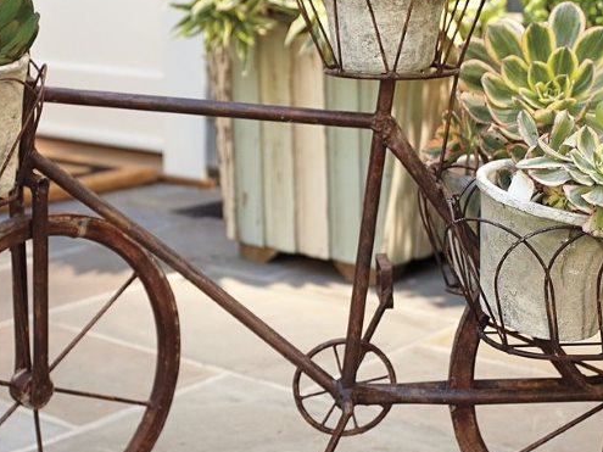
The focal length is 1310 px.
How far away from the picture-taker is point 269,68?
3923 millimetres

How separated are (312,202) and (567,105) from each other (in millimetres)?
2107

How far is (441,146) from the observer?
213 cm

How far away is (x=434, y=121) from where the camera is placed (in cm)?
384

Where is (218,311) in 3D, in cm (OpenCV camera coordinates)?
(-23, 24, 369)

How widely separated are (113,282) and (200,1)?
88cm

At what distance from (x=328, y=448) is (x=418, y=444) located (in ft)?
2.25

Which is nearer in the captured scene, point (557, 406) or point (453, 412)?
point (453, 412)

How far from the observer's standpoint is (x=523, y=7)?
4.10 m

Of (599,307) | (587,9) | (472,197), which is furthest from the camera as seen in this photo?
(587,9)

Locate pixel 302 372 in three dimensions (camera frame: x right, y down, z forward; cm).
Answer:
(0, 25, 221)

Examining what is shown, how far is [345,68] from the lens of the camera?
201 centimetres

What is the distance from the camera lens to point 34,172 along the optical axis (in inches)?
84.5

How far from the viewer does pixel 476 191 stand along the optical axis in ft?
6.96

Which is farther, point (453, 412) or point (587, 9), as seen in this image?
point (587, 9)

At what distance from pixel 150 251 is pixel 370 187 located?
399 mm

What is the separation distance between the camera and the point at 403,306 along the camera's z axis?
3725mm

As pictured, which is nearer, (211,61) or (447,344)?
(447,344)

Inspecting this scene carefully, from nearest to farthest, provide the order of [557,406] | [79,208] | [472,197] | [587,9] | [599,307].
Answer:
[599,307]
[472,197]
[557,406]
[587,9]
[79,208]

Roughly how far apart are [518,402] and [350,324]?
1.01ft

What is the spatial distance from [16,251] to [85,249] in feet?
6.91

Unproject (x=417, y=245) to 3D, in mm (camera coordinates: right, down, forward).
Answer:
(347, 58, 3932)

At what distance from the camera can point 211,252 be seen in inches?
168
